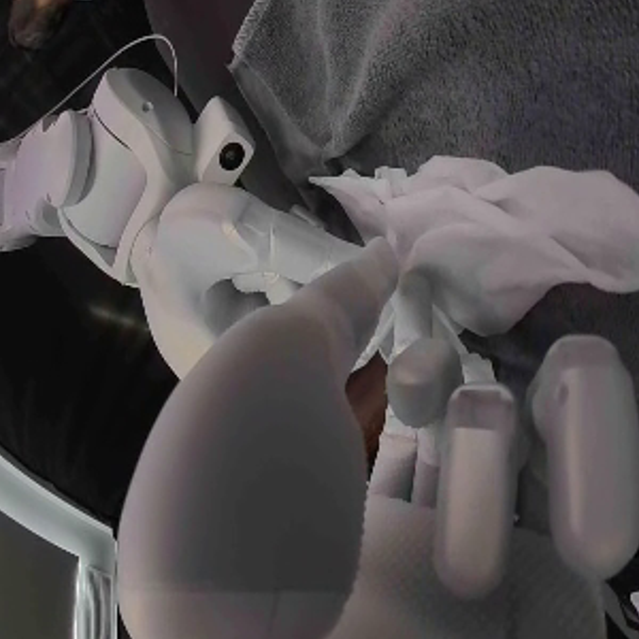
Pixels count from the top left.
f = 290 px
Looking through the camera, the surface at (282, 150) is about 9 inches away.
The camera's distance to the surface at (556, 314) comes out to 4 inches.
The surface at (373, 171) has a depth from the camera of 6 inches.
